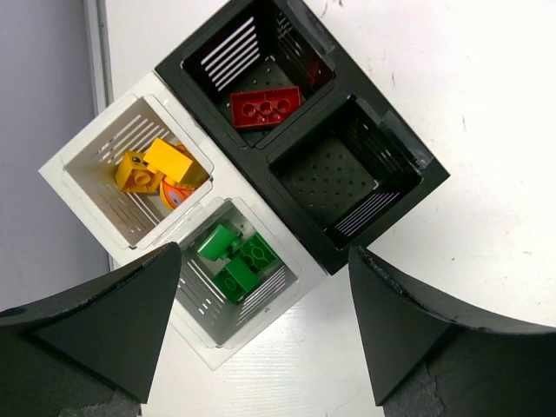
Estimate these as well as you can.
> From the camera's viewpoint, should the green bricks at 243,275 be moved right or left to close the sideways gap to the yellow bricks at 157,166?
Left.
> Which way do you tap the green bricks at 243,275, right or left in this view, to close the gap between it and the yellow bricks at 157,166?
Left.
